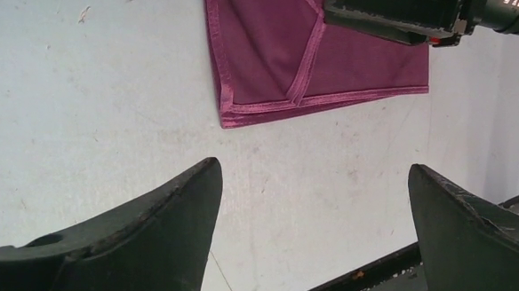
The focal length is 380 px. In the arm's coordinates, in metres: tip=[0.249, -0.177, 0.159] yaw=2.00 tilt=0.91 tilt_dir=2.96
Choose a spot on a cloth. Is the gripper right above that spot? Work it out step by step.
Cloth: pixel (298, 66)
Going straight down, the gripper lands at: (188, 123)
Offset right in the image ≈ 0.088 m
Offset up in the image ≈ 0.039 m
Image right, in the arm's axes = (cos(yaw), sin(yaw)) = (cos(2.00), sin(2.00)) = (-0.416, 0.909)
Image up, in the arm's axes = (-sin(yaw), cos(yaw)) = (-0.909, -0.416)
Move = offset right × image right + offset up × image up = 0.088 × (-0.416, 0.909) + 0.039 × (-0.909, -0.416) = (-0.072, 0.064) m
Goal = tip + move = (0.249, -0.177) + (-0.072, 0.064) = (0.177, -0.113) m
Distance to move = √((-0.072)² + 0.064²) = 0.096 m
Lined up (within 0.02 m)? 0.096 ≥ 0.02, so no
